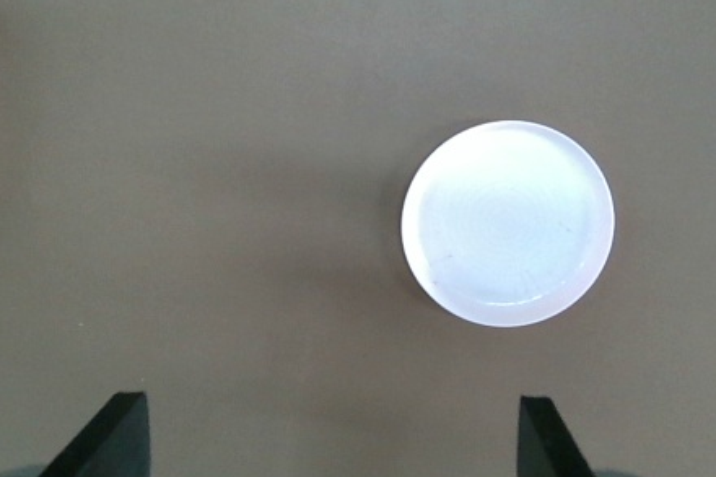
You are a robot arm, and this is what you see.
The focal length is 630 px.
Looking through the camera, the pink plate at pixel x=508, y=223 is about 56.3 cm away.
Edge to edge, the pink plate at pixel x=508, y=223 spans 18.8 cm.
